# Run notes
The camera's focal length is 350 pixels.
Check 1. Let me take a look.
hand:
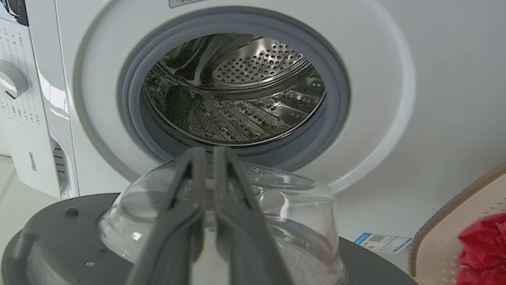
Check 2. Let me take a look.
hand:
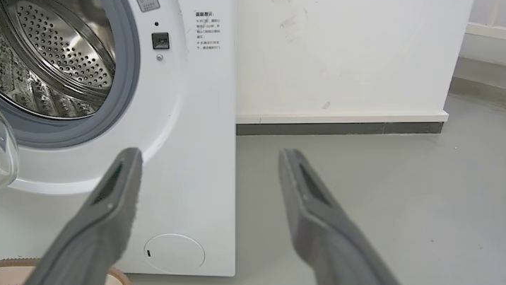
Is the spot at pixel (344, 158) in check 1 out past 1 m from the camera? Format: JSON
{"result": false}
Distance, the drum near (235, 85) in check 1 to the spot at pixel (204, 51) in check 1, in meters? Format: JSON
{"result_m": 0.129}
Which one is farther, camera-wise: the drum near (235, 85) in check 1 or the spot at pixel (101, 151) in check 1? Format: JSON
{"result": "drum near (235, 85) in check 1"}
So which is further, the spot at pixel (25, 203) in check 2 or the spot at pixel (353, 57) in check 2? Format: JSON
{"result": "spot at pixel (353, 57) in check 2"}
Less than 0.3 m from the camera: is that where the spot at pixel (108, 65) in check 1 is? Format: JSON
{"result": false}
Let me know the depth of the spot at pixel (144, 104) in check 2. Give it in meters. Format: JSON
{"result_m": 0.494}
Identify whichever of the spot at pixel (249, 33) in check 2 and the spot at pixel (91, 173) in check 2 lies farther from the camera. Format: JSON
{"result": "spot at pixel (249, 33) in check 2"}
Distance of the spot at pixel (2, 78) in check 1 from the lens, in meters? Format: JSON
{"result_m": 0.439}
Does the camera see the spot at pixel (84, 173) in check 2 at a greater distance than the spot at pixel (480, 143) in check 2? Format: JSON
{"result": false}
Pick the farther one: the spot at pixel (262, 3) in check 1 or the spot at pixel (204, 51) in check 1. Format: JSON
{"result": "spot at pixel (204, 51) in check 1"}
